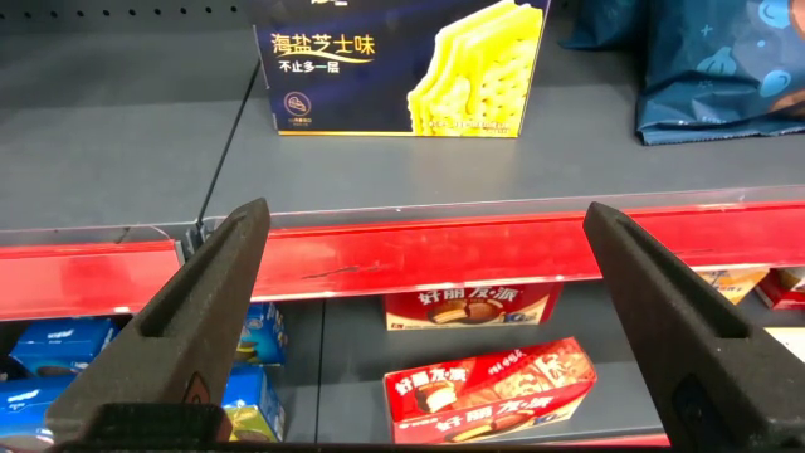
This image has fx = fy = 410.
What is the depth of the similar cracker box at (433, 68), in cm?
23.5
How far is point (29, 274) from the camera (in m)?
0.211
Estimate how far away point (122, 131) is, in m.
0.278
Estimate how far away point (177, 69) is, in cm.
34.9
